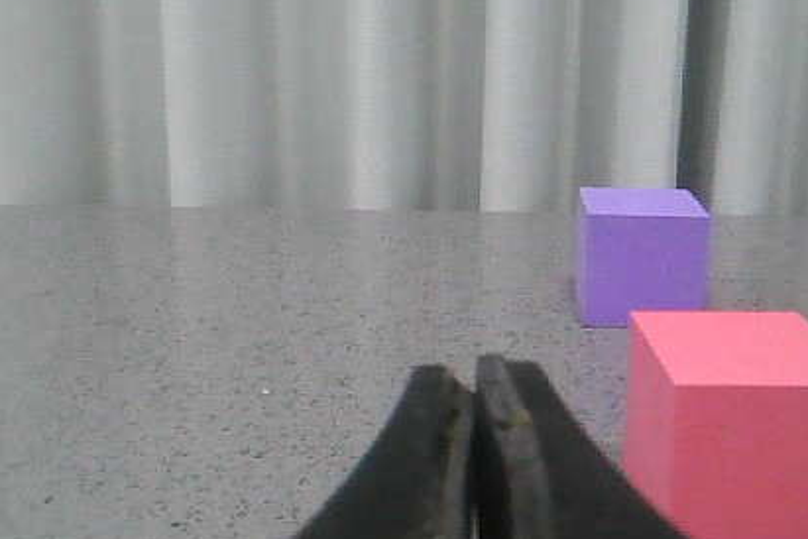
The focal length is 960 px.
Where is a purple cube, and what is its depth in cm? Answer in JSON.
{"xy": [641, 240], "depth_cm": 48.2}
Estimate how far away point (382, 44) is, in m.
0.694
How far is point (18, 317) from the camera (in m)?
0.498
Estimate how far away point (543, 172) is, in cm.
73.3
